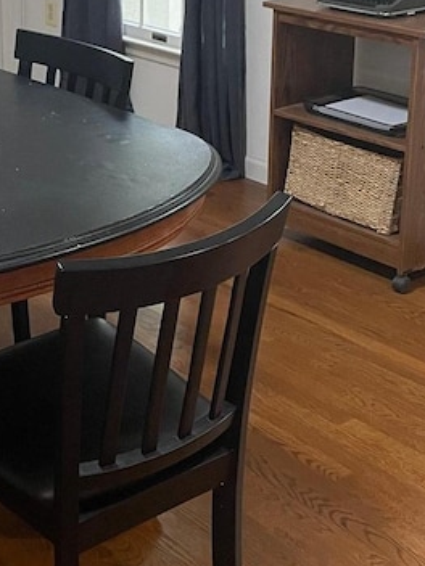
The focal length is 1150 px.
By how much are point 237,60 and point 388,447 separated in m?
1.90

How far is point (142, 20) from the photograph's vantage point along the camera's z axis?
15.5ft

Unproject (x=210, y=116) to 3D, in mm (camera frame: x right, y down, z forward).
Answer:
(-7, -627, 4337)

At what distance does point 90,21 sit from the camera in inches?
183

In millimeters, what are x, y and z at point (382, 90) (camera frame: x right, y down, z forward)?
(563, -640, 3861)

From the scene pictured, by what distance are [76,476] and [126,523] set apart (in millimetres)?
180

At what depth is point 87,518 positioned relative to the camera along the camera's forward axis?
1788 millimetres

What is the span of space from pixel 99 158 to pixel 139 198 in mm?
237

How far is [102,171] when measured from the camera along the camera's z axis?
7.13ft

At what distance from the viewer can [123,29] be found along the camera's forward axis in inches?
186

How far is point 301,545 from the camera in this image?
2412mm

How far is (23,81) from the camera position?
280cm

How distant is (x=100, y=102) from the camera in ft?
8.92

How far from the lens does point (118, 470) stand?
5.83 feet

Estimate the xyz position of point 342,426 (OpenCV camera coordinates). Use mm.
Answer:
(299, 332, 2825)

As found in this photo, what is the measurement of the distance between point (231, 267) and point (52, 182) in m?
0.55
